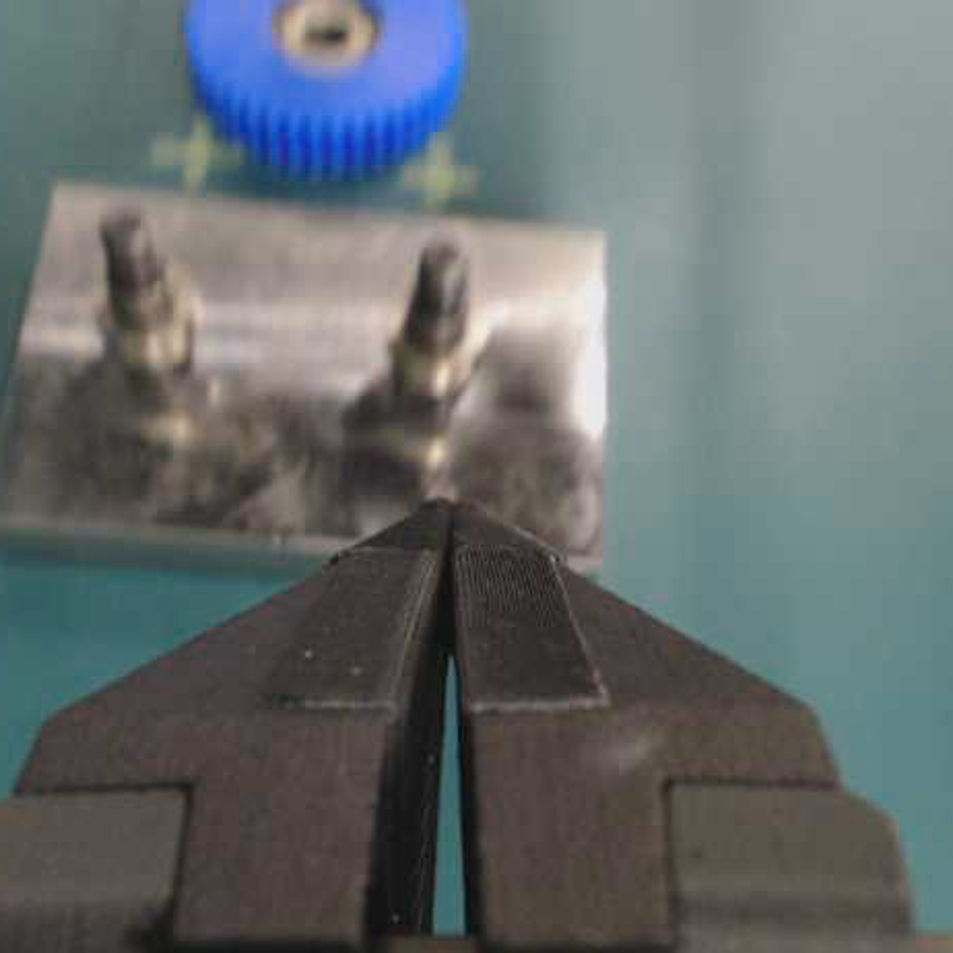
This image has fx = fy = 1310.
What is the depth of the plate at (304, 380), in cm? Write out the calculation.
Real size ~ 14.8 cm
Edge pixels: (15, 359), (606, 393)
Apparent size = sqrt((606 - 15)**2 + (393 - 359)**2) = 592 px
Depth = focal length * real size / apparent size = 1310 * 14.8 / 592 = 32.8 cm
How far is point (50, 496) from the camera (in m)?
0.31
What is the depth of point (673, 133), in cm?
40.1
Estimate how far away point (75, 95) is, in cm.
38.7
